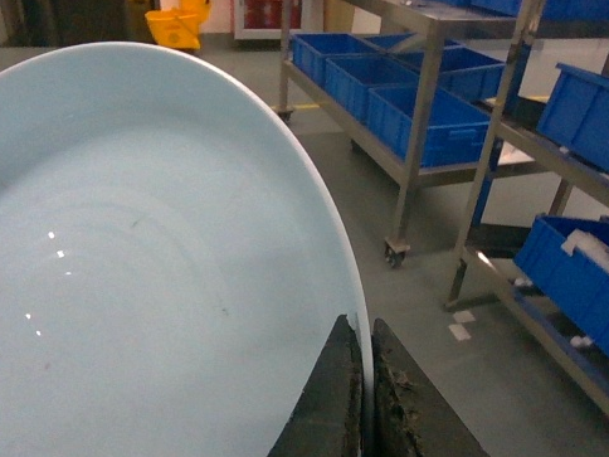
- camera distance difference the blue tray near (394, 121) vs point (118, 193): 1686 mm
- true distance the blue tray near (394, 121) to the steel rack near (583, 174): 834 mm
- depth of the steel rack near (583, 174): 1095 mm
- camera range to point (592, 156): 1127 mm
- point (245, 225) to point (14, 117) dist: 80 mm
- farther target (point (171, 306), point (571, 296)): point (571, 296)
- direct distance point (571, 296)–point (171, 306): 1404 mm
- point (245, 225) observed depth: 125 mm
